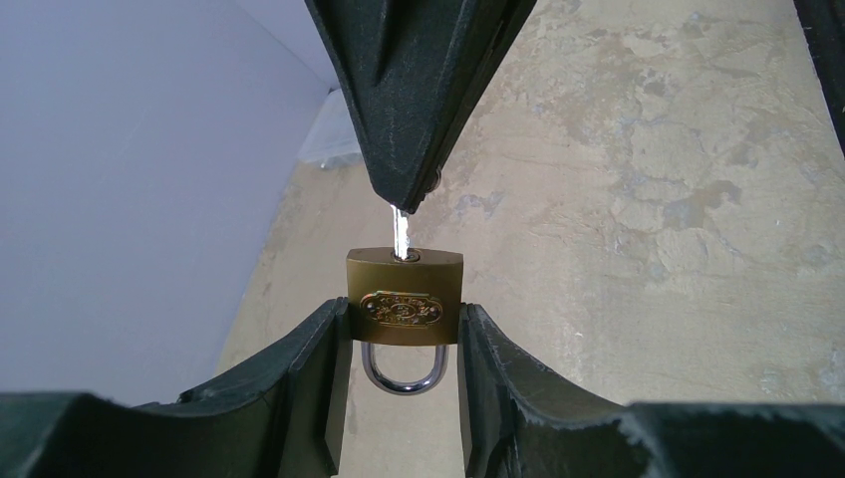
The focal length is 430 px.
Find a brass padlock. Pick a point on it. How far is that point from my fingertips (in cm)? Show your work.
Where the fingertips would meet: pixel (405, 313), depth ~ 14.8 cm
Brass padlock: pixel (403, 291), depth ~ 13.2 cm
Ahead = object depth - fingertip depth = 13.2 - 14.8 = -1.6 cm
Right of the fingertips ~ 0.0 cm
Down from the fingertips ~ -0.9 cm
Total distance = sqrt(ahead**2 + right**2 + down**2) = sqrt((-1.6)**2 + 0.0**2 + (-0.9)**2) = 1.8 cm
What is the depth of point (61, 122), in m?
0.54
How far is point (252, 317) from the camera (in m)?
0.62
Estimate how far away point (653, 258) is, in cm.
29.3
